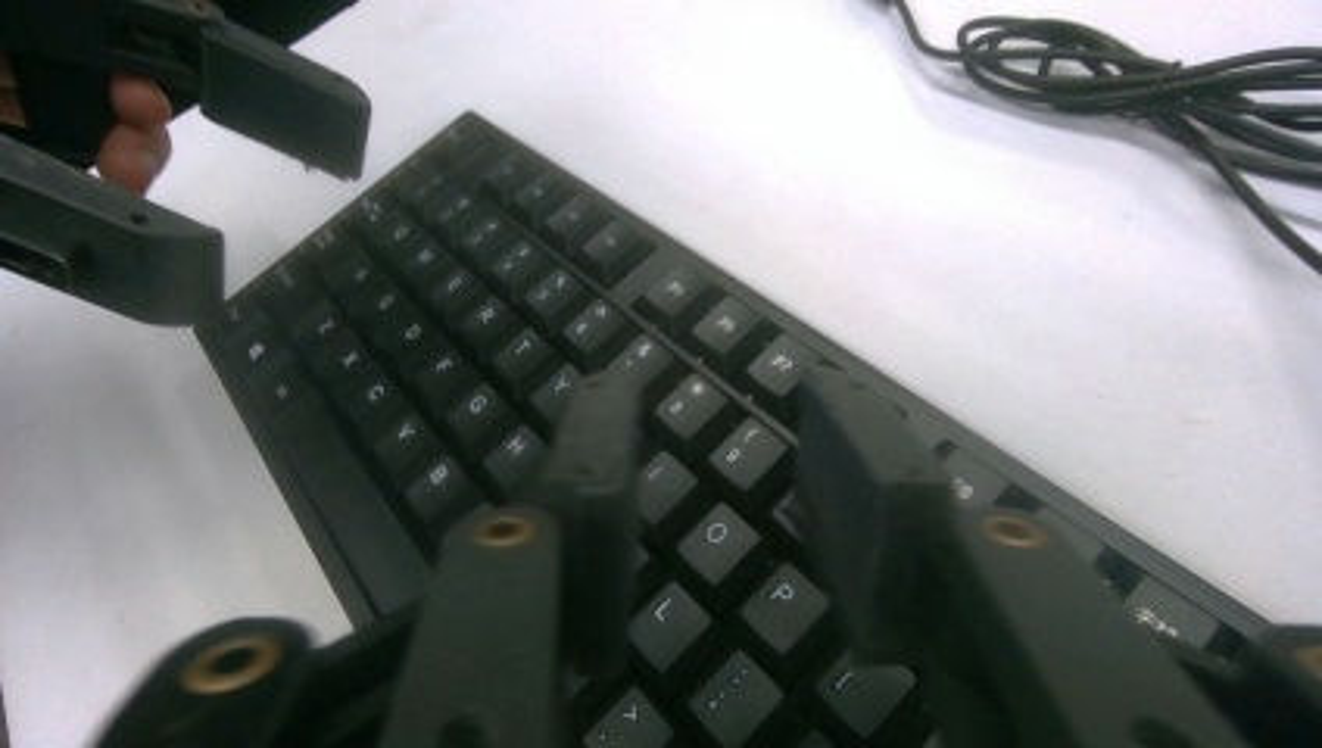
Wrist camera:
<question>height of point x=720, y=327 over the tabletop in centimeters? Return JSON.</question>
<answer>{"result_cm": 2.3}</answer>
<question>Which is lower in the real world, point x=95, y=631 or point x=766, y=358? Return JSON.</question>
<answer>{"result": "point x=95, y=631"}</answer>
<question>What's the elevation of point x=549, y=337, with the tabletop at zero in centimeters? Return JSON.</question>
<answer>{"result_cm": 1.8}</answer>
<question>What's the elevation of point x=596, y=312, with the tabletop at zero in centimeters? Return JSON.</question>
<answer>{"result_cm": 2.2}</answer>
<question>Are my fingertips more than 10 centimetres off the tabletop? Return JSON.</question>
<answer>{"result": false}</answer>
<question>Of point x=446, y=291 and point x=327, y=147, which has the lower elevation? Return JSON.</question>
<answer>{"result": "point x=446, y=291"}</answer>
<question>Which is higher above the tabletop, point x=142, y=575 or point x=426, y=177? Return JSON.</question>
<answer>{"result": "point x=426, y=177"}</answer>
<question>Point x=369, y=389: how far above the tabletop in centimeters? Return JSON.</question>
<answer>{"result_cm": 1.9}</answer>
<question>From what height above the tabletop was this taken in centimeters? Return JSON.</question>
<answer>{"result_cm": 15.8}</answer>
